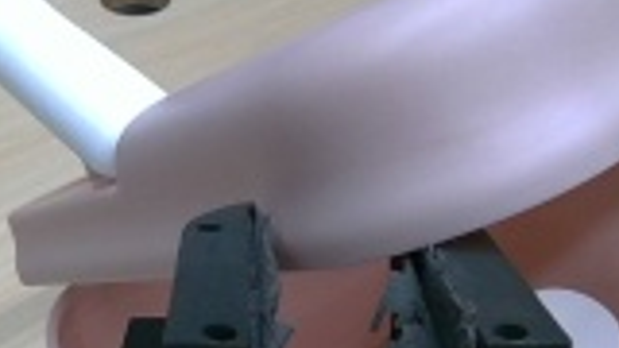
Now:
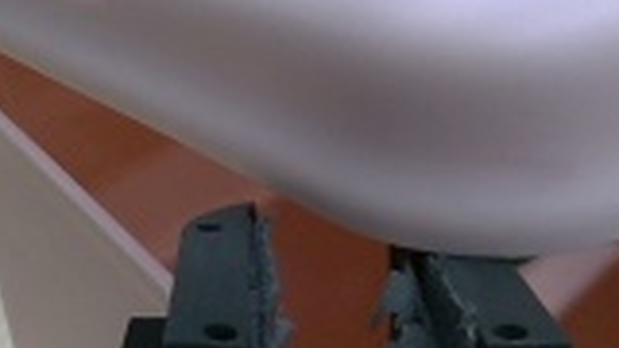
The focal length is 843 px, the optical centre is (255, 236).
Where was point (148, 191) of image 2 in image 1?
out of view
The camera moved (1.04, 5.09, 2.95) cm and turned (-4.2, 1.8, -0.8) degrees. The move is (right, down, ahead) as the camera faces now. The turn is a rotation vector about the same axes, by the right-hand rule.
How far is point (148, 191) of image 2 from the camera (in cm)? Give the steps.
In image 1: out of view, so can't triangulate
Depth by eye: about 26.3 cm
